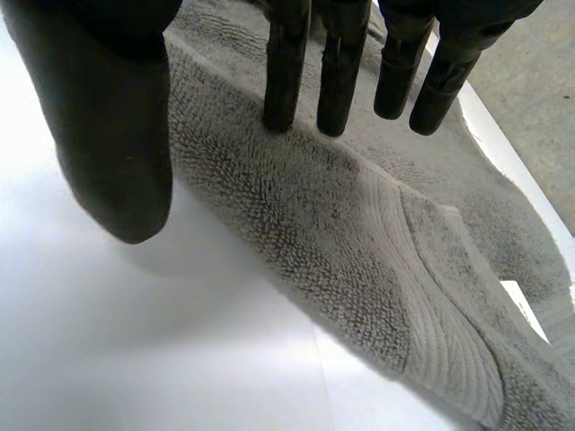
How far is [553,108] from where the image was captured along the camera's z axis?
572mm

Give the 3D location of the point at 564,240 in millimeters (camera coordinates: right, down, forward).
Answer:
(397, 39, 496)

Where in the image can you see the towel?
(359, 243)

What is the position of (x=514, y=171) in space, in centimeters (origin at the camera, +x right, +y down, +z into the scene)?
(34.8, -6.3, 53.1)

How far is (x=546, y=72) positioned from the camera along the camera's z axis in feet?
1.936

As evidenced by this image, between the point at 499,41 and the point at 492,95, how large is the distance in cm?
10.7

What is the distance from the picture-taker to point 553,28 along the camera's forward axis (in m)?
0.594

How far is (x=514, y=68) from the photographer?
0.636m

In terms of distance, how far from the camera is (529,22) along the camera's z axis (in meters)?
0.628

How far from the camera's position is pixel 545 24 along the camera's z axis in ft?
1.989

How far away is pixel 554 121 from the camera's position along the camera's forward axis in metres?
0.569

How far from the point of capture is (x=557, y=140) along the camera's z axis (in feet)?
1.839
